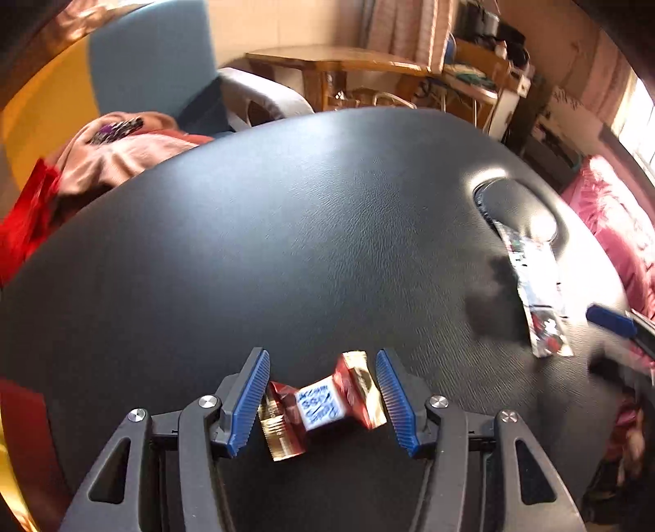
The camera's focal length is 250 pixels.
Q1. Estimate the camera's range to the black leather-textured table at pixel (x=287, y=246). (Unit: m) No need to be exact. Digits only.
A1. 0.17

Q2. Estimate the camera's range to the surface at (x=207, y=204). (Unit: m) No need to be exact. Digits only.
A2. 0.19

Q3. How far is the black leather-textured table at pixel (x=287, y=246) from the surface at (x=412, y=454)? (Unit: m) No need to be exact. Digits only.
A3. 0.15

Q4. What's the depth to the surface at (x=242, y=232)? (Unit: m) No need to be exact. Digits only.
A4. 0.18

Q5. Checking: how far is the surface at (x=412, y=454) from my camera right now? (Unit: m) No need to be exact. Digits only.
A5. 0.06

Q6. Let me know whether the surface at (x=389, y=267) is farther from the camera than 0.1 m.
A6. Yep.

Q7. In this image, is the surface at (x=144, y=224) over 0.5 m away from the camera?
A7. Nope.

